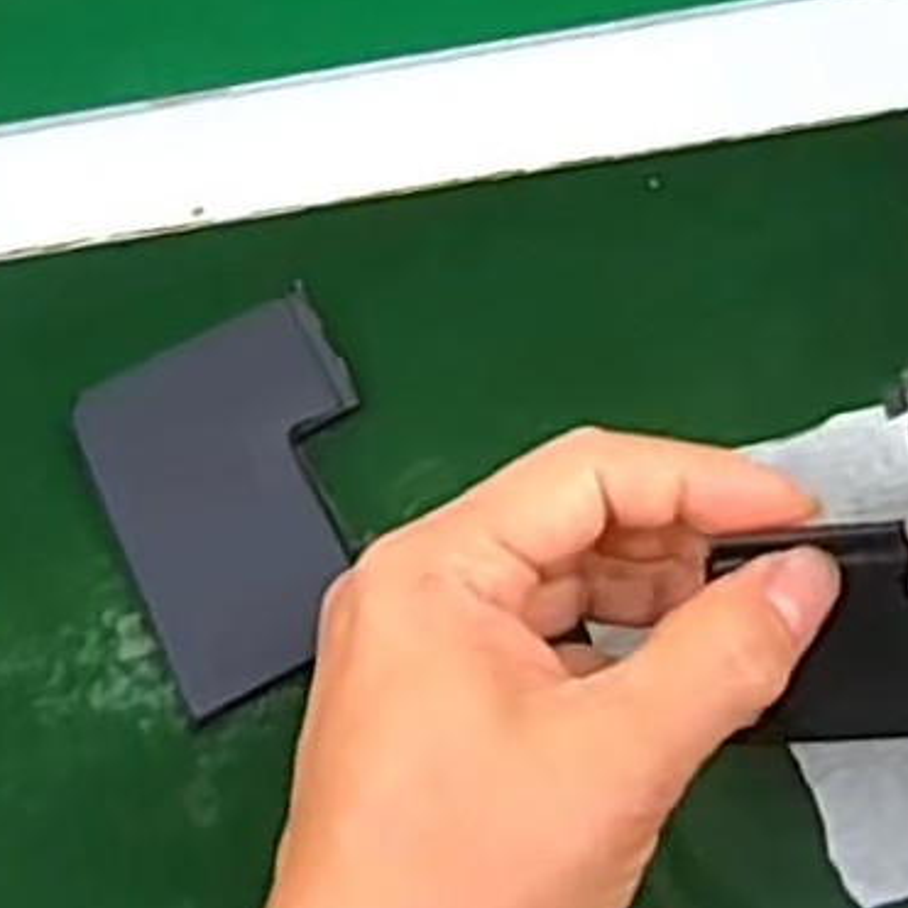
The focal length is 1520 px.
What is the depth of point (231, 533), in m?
0.36
